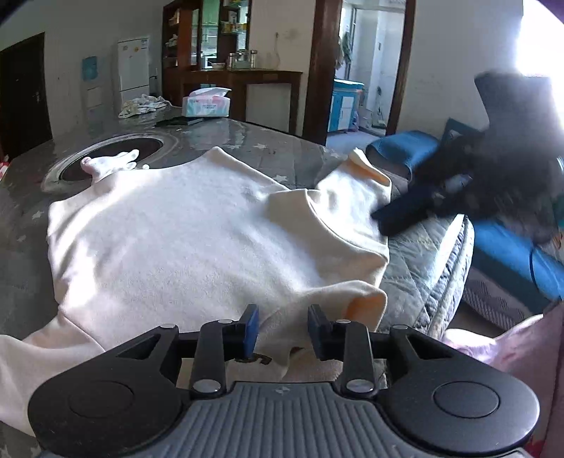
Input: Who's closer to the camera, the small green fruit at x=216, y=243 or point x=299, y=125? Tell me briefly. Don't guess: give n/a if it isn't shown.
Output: n/a
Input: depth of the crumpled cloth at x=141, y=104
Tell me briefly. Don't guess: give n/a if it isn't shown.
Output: Roughly 781 mm.
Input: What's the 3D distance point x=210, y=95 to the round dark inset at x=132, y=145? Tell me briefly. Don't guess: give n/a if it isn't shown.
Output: Roughly 250 mm in a straight line.
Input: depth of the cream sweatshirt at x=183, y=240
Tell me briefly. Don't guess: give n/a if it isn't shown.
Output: 229 mm or so.
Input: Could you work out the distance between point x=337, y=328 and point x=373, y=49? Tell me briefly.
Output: Best guess: 4218 mm.
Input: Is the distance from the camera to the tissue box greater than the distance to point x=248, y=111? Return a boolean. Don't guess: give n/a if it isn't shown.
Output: false
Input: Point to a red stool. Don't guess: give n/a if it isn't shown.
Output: n/a
